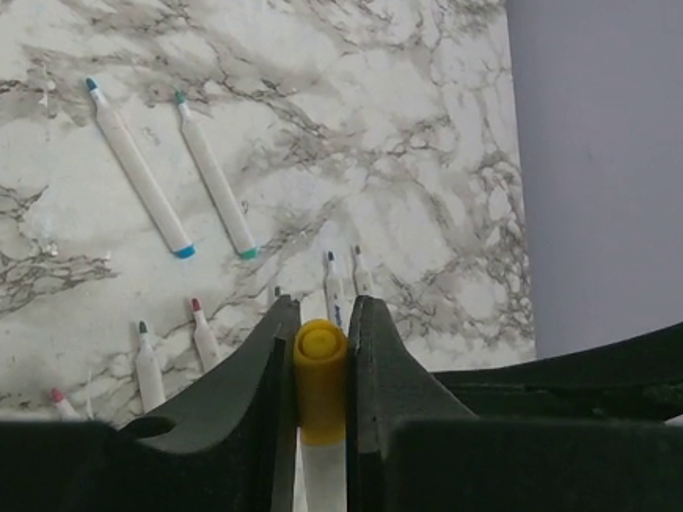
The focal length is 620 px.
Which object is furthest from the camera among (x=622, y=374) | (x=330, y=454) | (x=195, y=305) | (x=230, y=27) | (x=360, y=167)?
(x=360, y=167)

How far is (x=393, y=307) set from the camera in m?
0.53

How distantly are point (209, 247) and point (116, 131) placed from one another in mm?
90

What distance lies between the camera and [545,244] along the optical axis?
0.78 m

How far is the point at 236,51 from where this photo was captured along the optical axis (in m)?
0.41

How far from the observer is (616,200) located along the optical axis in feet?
2.39

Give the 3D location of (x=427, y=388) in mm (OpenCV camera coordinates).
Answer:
(13, 19, 89)

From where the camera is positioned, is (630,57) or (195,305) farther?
(630,57)

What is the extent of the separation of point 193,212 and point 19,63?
0.12 metres

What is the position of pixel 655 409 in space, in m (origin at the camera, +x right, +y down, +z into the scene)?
(0.091, 0.044, 0.175)

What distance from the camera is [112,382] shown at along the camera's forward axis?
33.1 cm

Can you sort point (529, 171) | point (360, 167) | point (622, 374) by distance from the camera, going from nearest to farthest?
point (622, 374)
point (360, 167)
point (529, 171)

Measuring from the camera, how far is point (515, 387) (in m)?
0.18

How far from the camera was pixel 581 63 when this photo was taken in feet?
2.47

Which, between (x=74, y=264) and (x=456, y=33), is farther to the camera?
(x=456, y=33)

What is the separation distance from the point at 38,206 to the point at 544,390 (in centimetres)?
25.3

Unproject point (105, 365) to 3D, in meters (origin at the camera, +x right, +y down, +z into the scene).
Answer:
(-0.124, 0.057, 0.330)

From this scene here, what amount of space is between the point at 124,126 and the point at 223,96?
0.08m

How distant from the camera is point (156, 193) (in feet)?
1.15

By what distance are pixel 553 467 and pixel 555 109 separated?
0.81 m

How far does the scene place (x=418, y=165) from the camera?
580mm

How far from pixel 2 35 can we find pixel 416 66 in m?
0.39
